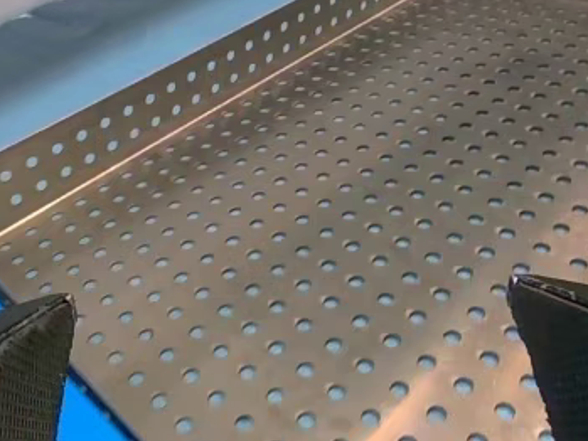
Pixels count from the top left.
Tell me the distance from the camera to point 587,320.
=> roughly 8.8 cm
Point 181,248: more than 40 cm from the lens or not? True or false?
=> false
What's the distance from my viewpoint to point 514,182?
=> roughly 33.9 cm
Am I right that point 494,46 is closer to the camera than point 272,384, or not? True or false?
=> false
So how far away from us is point 529,251 in this picture?
=> roughly 30.1 cm
So is point 315,95 further from the camera than 30 cm, would you say? True or false?
=> true
Straight-line distance, point 587,320 to point 315,95?
=> roughly 34.8 cm
